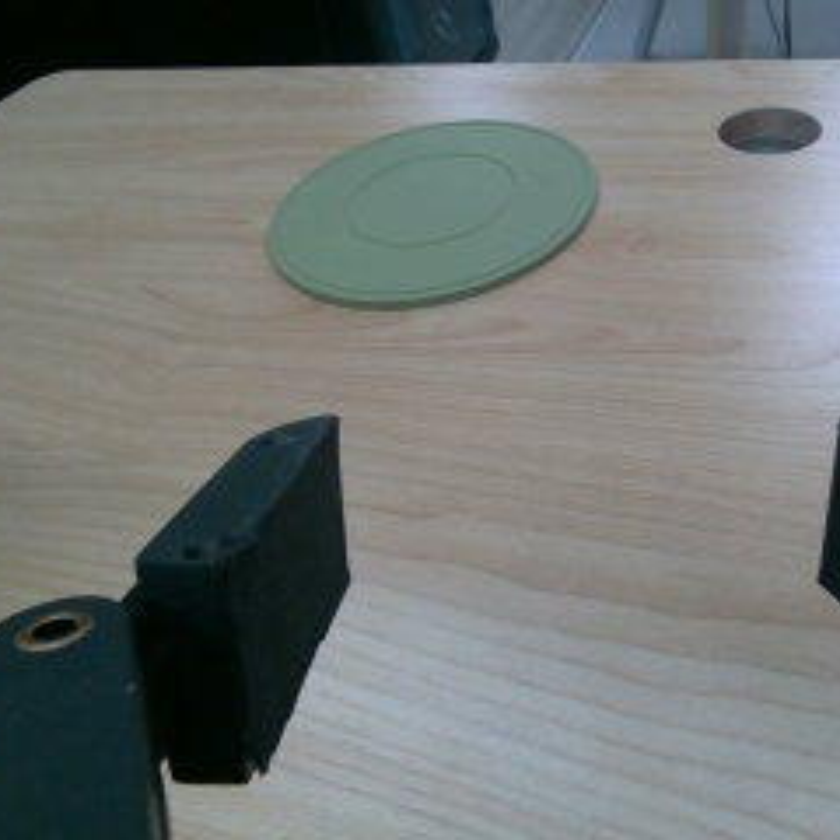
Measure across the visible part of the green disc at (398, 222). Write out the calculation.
Physical span ≈ 15.6 cm
Edges: (271, 255), (594, 174)
Apparent span = √((594 − 271)² + (255 − 174)²) = 333 px
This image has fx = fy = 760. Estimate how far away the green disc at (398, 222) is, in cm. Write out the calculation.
Distance from the camera = focal length × physical span / apparent span = 760 × 15.6 / 333 = 35.6 cm
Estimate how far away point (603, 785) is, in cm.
17.9
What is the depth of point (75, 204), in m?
0.427
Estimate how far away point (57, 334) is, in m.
0.340
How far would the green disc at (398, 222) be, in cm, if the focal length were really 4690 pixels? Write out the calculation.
Distance from the camera = focal length × physical span / apparent span = 4690 × 15.6 / 333 = 219.7 cm
